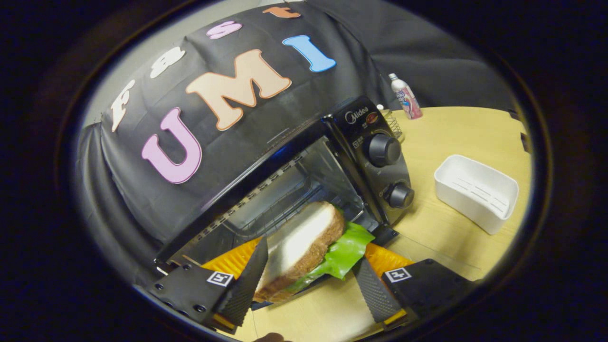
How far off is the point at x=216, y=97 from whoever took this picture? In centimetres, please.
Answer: 42.6 cm.
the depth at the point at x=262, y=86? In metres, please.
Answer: 0.477 m.
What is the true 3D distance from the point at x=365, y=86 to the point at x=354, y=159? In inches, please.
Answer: 28.9 in.
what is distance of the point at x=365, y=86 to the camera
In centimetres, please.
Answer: 60.9 cm.
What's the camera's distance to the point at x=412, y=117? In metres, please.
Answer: 0.411 m.
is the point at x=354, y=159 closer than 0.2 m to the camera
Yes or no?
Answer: Yes.
